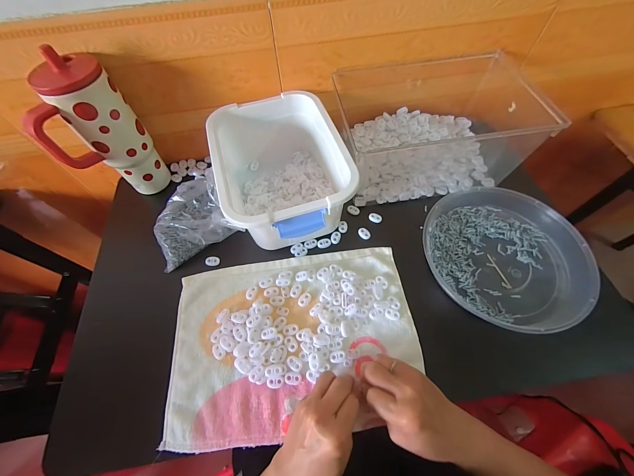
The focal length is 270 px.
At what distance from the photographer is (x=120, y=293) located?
482mm

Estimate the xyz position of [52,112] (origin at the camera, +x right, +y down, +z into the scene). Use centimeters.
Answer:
(-36.3, -17.2, 36.6)

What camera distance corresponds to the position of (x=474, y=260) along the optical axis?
427mm

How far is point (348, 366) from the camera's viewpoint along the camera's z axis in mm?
354

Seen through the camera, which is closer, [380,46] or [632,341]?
[380,46]

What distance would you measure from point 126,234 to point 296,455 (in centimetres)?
47.5

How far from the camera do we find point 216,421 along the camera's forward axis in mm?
331

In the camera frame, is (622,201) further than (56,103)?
Yes

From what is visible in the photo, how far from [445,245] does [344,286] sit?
0.18m

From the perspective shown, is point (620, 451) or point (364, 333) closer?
point (364, 333)

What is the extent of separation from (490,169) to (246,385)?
564 mm

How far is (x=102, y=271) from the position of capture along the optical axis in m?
0.46

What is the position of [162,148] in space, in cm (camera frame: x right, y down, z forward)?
(-31.7, -18.3, 54.8)

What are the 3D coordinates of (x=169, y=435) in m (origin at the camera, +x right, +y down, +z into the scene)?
(-0.180, 0.241, 0.327)

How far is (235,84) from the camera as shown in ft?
1.47

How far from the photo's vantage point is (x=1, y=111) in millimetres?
431

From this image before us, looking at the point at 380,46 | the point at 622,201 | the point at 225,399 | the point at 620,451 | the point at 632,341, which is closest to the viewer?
the point at 225,399

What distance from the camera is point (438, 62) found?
0.48 m

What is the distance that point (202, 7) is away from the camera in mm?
358

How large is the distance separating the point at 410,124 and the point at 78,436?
721 mm

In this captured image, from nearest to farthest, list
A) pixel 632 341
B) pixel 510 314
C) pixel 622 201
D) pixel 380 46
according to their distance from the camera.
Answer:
pixel 510 314
pixel 380 46
pixel 632 341
pixel 622 201

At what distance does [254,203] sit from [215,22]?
0.26 meters

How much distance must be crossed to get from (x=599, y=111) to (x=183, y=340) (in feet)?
3.27
